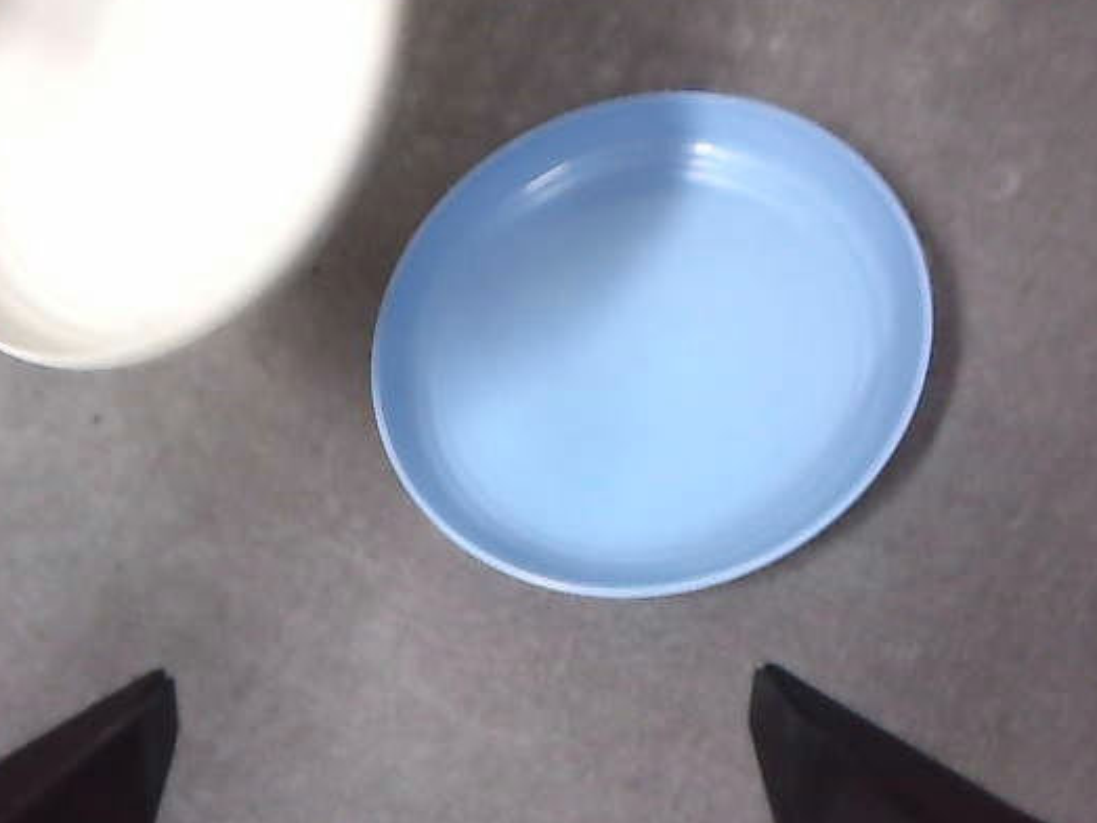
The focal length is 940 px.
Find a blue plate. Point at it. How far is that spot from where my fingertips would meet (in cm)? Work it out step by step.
Where the fingertips would meet: pixel (471, 699), depth ≈ 12.3 cm
Blue plate: pixel (653, 347), depth ≈ 35.9 cm
Ahead = object depth - fingertip depth = 35.9 - 12.3 = 23.6 cm
Right of the fingertips ≈ 7.1 cm
Down from the fingertips ≈ -7.7 cm
Distance = sqrt(ahead^2 + right^2 + down^2) = sqrt(23.6^2 + 7.1^2 + (-7.7)^2) = 25.8 cm
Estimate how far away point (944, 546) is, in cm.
30.8
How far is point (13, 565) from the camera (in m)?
0.419
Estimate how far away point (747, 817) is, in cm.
29.8
